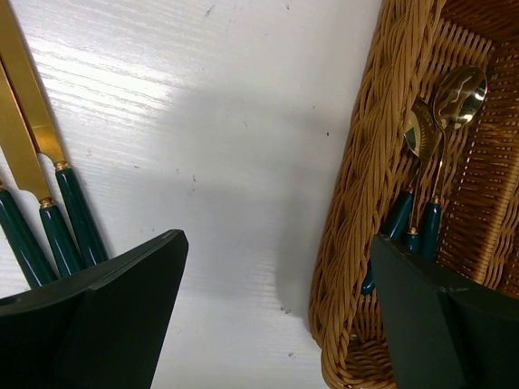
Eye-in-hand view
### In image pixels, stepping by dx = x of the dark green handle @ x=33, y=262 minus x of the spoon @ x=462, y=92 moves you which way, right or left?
left

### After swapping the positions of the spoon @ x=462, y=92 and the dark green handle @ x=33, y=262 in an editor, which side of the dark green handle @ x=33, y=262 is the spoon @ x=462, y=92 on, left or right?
left

